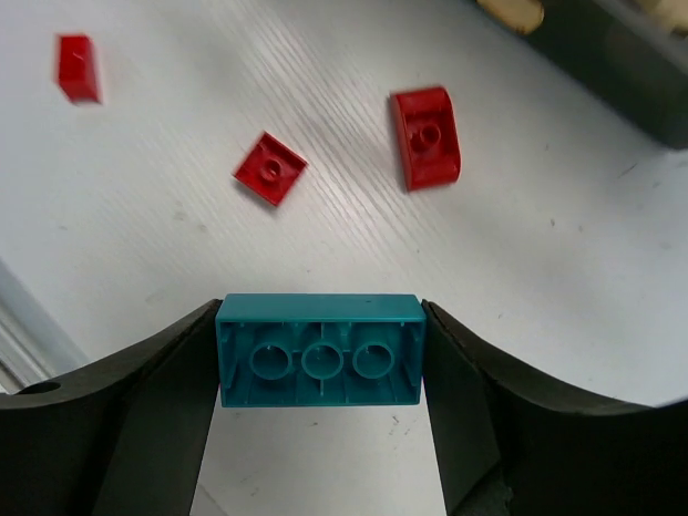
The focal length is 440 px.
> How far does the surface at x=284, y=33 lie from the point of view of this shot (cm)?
26.7 cm
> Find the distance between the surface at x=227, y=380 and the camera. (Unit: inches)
5.0 in
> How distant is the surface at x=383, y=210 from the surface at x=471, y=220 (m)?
0.061 m
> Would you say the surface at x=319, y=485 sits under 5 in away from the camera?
no
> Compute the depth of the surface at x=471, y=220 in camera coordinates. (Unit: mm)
294 mm
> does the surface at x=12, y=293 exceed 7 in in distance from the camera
yes
